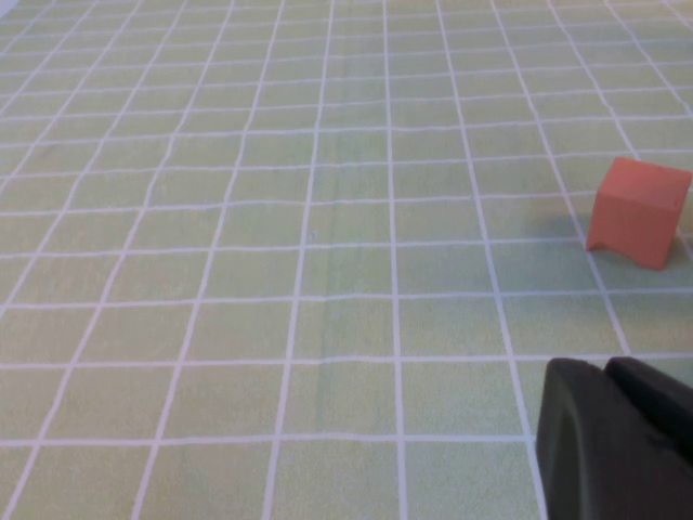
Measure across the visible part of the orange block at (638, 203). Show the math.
Real size ≈ 4.7 cm
Endpoints: (623, 255), (651, 163)
Size in pixels = √((651 − 623)² + (255 − 163)²) = 96 px
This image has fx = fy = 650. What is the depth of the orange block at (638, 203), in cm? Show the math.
Depth = focal length × real size / size in pixels = 650 × 4.7 / 96 = 31.8 cm
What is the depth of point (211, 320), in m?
0.32
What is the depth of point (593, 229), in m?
0.33
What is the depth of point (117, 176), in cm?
43.1
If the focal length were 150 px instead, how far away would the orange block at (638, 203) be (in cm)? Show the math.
Depth = focal length × real size / size in pixels = 150 × 4.7 / 96 = 7.3 cm
